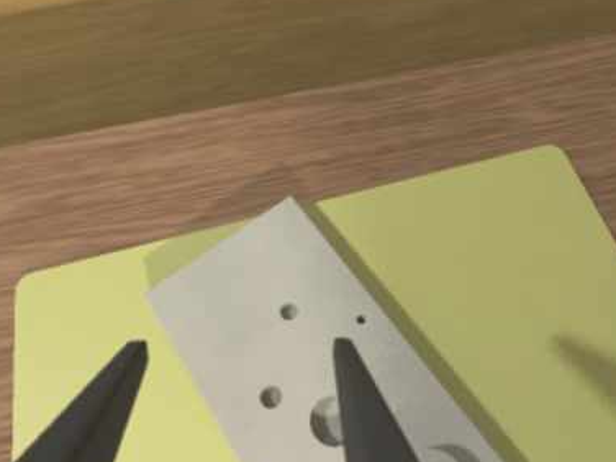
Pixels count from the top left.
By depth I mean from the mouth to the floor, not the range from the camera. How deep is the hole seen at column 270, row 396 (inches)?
0.2 inches.
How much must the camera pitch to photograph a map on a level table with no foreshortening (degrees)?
22°.
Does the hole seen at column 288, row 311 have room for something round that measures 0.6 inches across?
No.
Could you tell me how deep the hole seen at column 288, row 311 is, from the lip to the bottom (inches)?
0.2 inches.
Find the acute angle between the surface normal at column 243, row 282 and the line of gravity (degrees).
0°.
